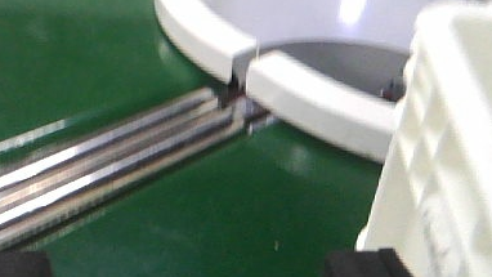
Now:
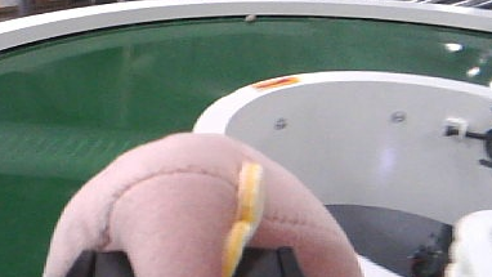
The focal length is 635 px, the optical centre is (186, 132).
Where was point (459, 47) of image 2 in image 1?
out of view
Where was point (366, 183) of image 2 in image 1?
[336, 17]
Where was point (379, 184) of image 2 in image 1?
[349, 18]
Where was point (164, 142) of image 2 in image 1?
moved
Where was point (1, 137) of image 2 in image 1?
out of view
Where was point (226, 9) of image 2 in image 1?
out of view
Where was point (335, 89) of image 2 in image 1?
out of view
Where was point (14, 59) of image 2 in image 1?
out of view
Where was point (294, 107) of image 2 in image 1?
out of view
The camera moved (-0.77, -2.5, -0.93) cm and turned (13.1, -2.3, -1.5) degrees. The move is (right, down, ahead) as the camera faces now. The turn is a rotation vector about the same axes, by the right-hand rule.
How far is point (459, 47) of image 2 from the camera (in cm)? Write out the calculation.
In image 1: out of view, so can't triangulate
Depth by eye ≈ 132.3 cm
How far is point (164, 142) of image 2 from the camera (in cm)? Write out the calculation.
In image 1: it moved, so can't triangulate
Depth by eye ≈ 13.2 cm
